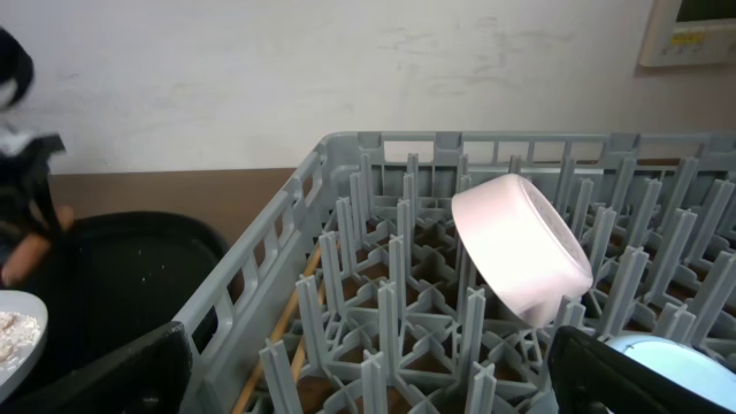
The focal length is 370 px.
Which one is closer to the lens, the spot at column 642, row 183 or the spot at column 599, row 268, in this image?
The spot at column 599, row 268, it seems.
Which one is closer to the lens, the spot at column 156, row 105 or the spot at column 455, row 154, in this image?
The spot at column 455, row 154, it seems.
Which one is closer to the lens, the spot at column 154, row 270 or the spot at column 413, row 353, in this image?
The spot at column 413, row 353, it seems.
